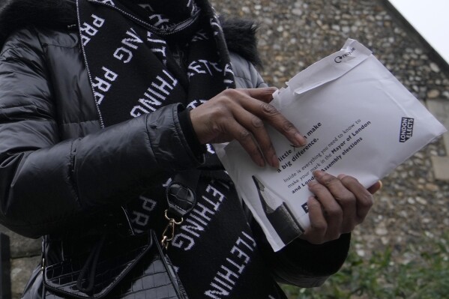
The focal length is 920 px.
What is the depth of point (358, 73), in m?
1.235
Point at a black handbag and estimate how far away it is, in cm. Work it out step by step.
Position in the image: (114, 271)
Edge pixels: (43, 276), (172, 267)
Span in pixels = √((172 - 43)² + (276 - 267)²) = 129 px
True span ≈ 16.8 cm
Distance = focal length × true span / span in pixels = 920 × 16.8 / 129 = 119.8 cm
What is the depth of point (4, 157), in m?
1.203
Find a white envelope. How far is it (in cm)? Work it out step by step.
Position in the image: (333, 133)
Edge pixels: (246, 203), (399, 82)
Span in pixels = √((399 - 246)² + (203 - 82)²) = 195 px
True span ≈ 26.2 cm
Distance = focal length × true span / span in pixels = 920 × 26.2 / 195 = 123.6 cm
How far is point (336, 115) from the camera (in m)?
1.230
